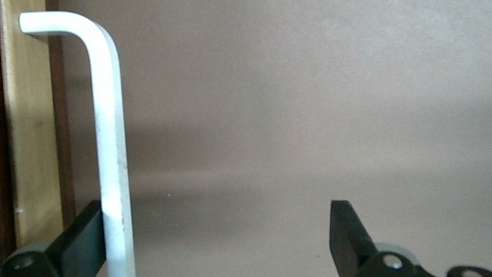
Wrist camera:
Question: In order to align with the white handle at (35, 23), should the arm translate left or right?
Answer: left

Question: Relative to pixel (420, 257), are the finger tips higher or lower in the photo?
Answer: higher

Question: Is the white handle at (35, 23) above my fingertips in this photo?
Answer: yes

